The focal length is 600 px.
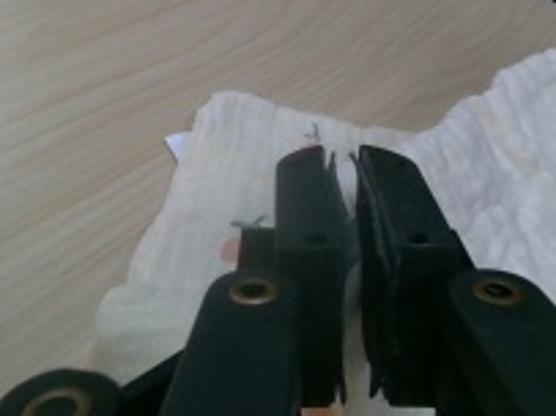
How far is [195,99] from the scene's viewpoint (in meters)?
0.295

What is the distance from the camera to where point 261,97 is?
0.308m

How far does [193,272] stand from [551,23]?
0.387 metres

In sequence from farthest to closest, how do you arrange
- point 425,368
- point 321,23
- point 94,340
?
1. point 321,23
2. point 94,340
3. point 425,368

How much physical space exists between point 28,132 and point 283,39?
0.164 meters

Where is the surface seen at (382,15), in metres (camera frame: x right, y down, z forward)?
(0.073, -0.135, 0.405)

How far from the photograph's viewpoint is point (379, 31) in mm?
388

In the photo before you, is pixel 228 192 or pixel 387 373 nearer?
pixel 387 373

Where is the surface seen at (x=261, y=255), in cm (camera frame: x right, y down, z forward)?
(-0.2, 0.7, 8.4)

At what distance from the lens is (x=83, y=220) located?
0.755 feet

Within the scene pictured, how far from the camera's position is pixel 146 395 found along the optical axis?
0.067m

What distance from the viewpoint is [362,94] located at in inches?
13.12

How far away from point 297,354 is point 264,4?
1.134 feet

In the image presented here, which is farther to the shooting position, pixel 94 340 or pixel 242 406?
pixel 94 340

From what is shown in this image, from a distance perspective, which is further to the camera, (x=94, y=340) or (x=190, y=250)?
(x=190, y=250)

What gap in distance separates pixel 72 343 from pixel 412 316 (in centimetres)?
14.9

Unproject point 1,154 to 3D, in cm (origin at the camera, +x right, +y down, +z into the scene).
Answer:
(-11.3, -2.2, 24.2)

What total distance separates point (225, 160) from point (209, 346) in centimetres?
21.1

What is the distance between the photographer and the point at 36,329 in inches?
7.77

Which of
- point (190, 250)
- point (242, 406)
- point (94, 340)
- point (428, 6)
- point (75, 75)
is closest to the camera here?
point (242, 406)

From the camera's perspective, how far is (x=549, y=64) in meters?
0.233

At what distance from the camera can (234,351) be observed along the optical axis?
0.063 m

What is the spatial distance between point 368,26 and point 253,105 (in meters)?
0.134
